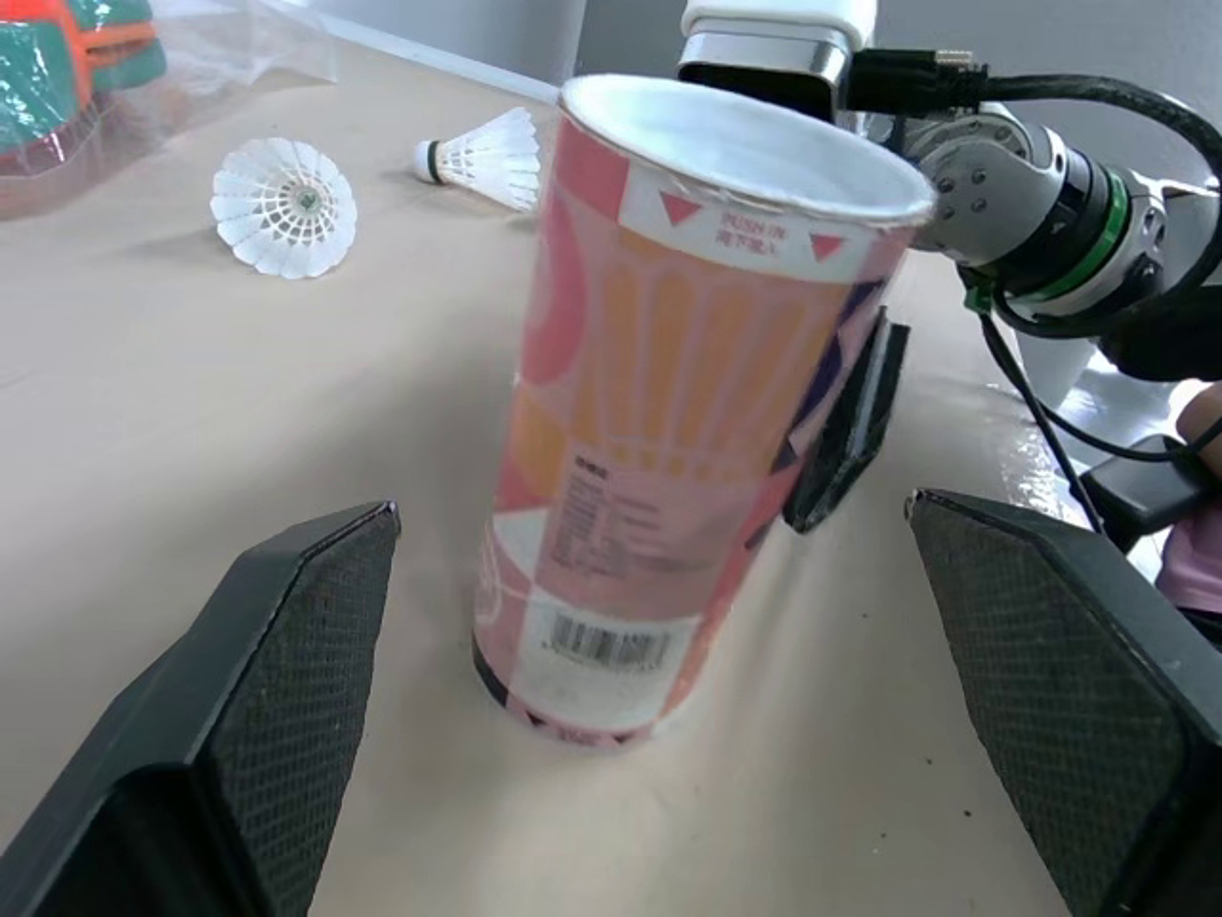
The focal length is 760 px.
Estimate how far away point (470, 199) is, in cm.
46.7
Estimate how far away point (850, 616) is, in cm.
24.9
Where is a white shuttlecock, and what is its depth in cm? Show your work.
Position in the image: (281, 199)
Edges: (275, 274), (293, 141)
Apparent size = √((293 − 275)² + (274 − 141)²) = 134 px
Real size ≈ 5.9 cm
Distance from the camera = focal length × real size ÷ apparent size = 760 × 5.9 ÷ 134 = 33.5 cm
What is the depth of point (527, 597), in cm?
16.7
